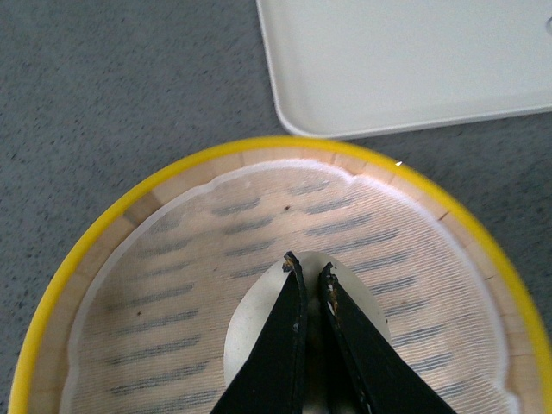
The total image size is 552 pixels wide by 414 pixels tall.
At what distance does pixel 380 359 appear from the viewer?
0.216 feet

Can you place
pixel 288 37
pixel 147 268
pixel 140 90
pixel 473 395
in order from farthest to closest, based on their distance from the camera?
pixel 288 37
pixel 140 90
pixel 147 268
pixel 473 395

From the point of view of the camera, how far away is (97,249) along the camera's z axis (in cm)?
17.0

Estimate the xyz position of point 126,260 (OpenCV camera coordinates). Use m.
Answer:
(-0.081, 0.027, 0.186)

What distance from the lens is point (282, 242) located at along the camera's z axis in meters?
0.199

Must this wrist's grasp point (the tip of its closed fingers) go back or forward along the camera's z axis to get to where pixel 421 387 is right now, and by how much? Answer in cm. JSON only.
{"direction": "back", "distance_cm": 4.2}

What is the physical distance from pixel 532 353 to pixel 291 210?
0.130 metres

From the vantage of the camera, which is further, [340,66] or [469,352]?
[340,66]

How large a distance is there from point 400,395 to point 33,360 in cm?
15.2

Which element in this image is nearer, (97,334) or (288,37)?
(97,334)

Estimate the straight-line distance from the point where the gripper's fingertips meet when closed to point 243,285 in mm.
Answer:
93

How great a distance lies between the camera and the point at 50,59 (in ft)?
1.013

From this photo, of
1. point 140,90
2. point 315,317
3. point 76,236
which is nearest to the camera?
point 315,317

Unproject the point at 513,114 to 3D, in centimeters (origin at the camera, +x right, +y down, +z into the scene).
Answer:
(18.2, -7.5, 26.1)

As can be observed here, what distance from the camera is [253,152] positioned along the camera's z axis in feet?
0.618

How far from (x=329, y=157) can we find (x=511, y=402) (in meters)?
0.139

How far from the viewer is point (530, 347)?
0.459ft

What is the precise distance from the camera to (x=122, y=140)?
26.3cm

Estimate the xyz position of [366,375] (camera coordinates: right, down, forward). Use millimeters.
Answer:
(16, 30, 62)

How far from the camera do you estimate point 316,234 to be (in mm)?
200

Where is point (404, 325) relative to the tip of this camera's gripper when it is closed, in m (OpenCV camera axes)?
(0.058, 0.038, 0.076)

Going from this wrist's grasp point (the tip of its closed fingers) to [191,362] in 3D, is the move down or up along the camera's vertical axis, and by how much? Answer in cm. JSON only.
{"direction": "down", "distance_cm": 5.5}

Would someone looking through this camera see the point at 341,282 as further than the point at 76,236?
No

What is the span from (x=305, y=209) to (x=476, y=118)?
16.0 centimetres

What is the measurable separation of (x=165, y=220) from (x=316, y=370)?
0.139 m

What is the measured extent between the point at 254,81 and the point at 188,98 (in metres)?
0.056

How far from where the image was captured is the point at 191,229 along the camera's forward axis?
0.201 m
